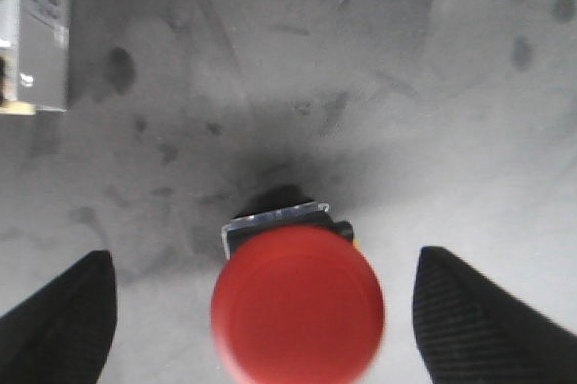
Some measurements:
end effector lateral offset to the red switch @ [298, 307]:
right 6 mm
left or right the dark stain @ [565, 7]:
right
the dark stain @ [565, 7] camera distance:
187 mm
